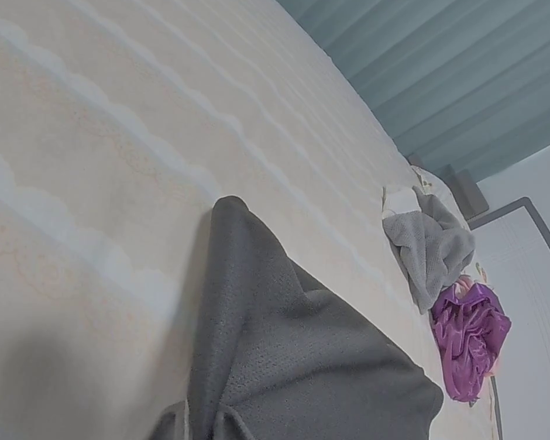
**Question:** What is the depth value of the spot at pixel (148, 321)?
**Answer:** 0.106 m or so.

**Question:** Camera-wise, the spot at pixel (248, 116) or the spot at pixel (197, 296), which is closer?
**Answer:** The spot at pixel (197, 296) is the nearer one.

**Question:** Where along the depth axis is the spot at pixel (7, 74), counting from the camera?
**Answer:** About 0.101 m from the camera.

